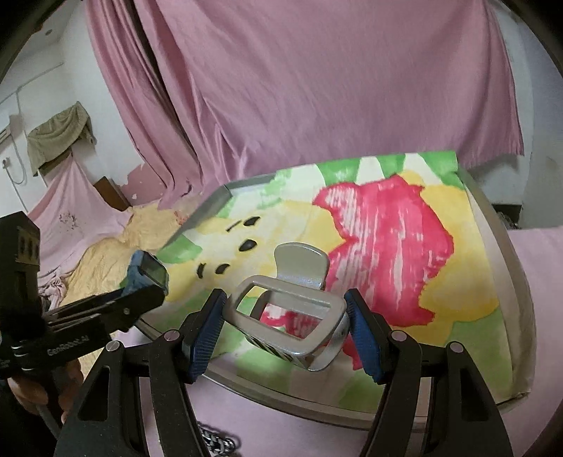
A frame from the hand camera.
**Which is closer: the spot at <197, 298>, the spot at <222, 406>?**
The spot at <222, 406>

**Which object lies further away from the lens, the spot at <348, 154> or the spot at <127, 97>?**
The spot at <127, 97>

**Distance between the spot at <321, 241> and the spot at <106, 291> please
Measure in cm.**
117.2cm

